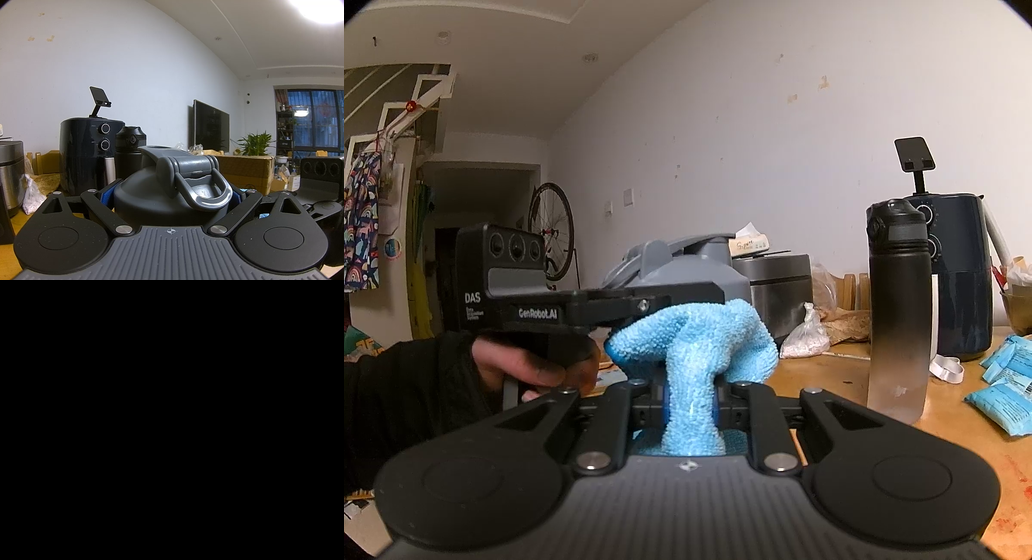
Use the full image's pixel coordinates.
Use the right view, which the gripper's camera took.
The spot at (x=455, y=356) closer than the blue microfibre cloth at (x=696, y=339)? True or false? false
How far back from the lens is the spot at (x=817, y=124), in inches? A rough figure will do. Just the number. 37
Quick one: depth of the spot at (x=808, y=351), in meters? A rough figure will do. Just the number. 0.60
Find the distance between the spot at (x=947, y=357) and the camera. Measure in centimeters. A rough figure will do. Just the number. 40
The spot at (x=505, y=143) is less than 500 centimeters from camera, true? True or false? true
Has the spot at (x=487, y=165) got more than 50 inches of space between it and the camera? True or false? true
